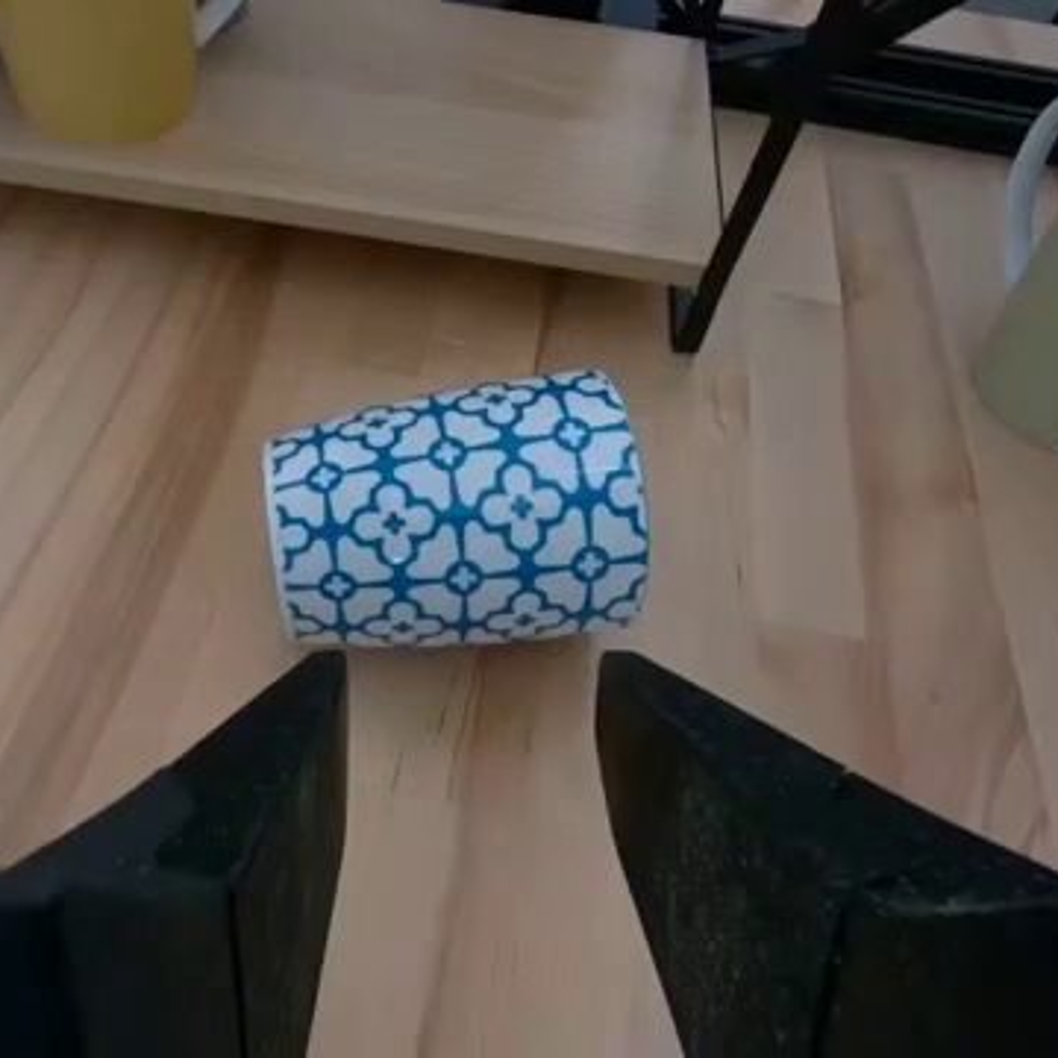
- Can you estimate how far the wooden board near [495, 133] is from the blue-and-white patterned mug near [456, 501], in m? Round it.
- Looks like 0.25m.
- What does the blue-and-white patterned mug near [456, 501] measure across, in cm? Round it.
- That'd be about 7cm.
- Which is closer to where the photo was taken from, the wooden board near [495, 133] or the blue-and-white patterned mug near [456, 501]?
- The blue-and-white patterned mug is in front.
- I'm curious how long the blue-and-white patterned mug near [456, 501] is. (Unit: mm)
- I'd put the blue-and-white patterned mug near [456, 501] at 106mm.
